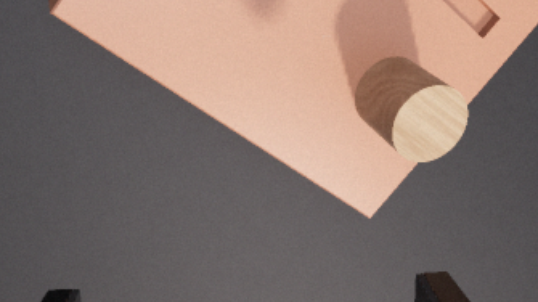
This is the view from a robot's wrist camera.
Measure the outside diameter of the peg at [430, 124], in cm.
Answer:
About 2.0 cm
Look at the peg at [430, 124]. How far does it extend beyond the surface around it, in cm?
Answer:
About 2.1 cm
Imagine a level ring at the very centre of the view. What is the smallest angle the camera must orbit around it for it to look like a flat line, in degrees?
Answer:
About 58°
